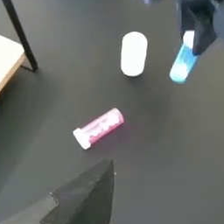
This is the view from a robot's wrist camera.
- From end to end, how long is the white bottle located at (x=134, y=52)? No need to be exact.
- 0.06 meters
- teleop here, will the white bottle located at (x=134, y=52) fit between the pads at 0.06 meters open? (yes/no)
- Yes
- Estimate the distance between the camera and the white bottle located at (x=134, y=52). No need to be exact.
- 0.37 meters
